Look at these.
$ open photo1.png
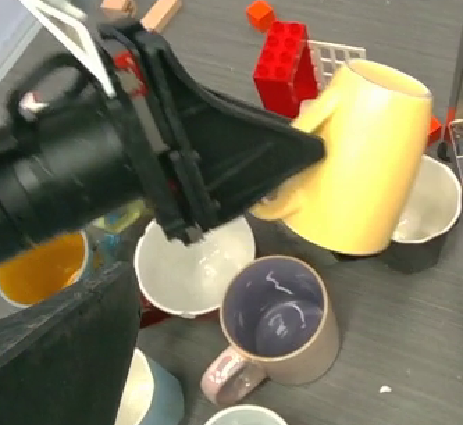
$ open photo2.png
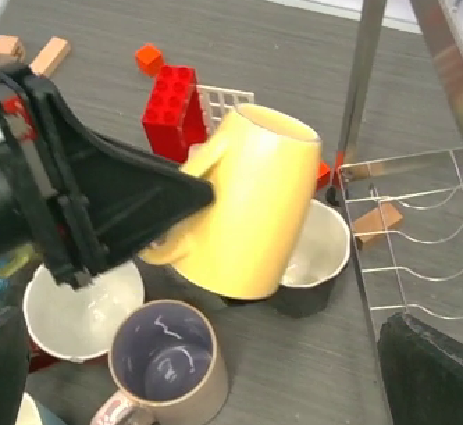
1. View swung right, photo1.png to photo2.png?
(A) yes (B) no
(A)
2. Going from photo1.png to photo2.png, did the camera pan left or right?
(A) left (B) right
(B)
